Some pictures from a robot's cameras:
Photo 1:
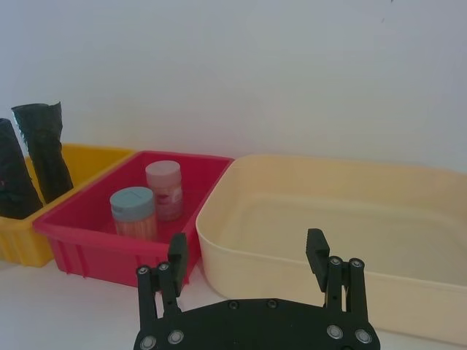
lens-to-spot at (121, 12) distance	44.4 cm.
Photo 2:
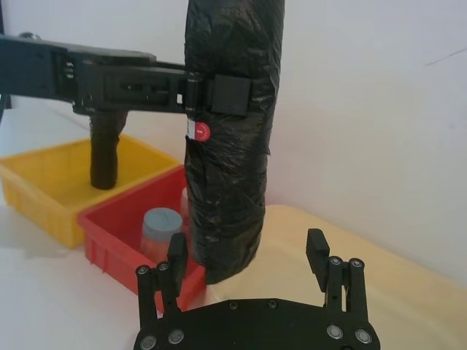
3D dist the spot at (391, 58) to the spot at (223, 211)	32.1 cm.
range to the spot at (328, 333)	10.0 cm.
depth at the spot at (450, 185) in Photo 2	36.1 cm.
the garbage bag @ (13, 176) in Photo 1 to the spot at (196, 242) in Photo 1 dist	23.0 cm.
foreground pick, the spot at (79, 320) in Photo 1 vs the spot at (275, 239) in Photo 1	The spot at (79, 320) in Photo 1.
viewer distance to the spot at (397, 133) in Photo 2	37.8 cm.
